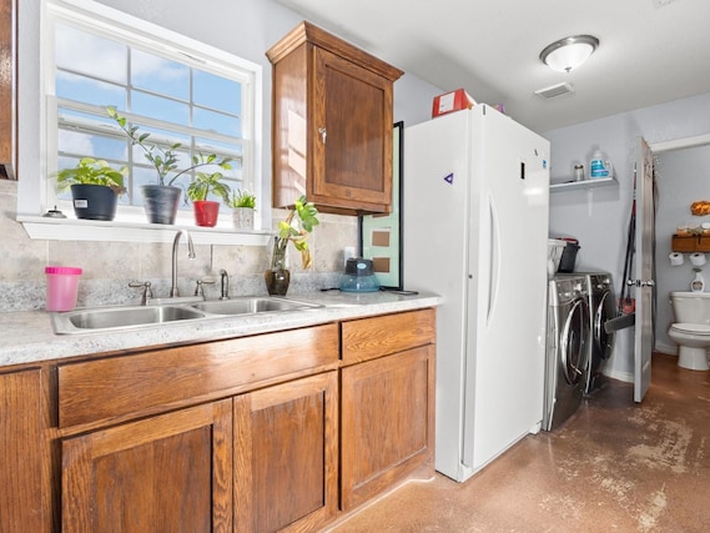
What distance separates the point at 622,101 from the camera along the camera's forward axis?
343cm

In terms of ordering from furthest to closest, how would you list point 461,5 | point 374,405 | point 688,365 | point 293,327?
point 688,365
point 461,5
point 374,405
point 293,327

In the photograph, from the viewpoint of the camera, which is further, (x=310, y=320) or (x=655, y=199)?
(x=655, y=199)

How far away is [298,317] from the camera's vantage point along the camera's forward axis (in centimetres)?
134

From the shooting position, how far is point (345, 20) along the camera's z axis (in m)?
2.25

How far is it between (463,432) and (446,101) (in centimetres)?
179

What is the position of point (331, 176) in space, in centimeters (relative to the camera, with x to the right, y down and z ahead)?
(-12, -45, 194)

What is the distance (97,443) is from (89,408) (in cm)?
10

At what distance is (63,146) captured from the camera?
153 cm

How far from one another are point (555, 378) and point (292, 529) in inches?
76.5

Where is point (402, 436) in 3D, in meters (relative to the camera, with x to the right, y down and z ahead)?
(0.21, 0.78, 1.79)

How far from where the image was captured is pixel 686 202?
14.8 feet

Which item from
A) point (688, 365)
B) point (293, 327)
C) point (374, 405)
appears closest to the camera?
point (293, 327)

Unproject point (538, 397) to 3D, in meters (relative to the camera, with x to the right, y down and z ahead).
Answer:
(1.15, 0.83, 2.48)

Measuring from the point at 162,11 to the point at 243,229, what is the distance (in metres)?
1.03

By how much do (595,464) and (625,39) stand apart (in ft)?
8.28

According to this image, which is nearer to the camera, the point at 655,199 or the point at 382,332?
the point at 382,332

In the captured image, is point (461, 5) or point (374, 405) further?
point (461, 5)

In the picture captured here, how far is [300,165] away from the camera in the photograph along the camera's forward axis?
1889 mm

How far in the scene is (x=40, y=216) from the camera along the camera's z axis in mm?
1373

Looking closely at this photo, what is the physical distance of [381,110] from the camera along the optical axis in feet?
7.12

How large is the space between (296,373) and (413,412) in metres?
0.75

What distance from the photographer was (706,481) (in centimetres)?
201
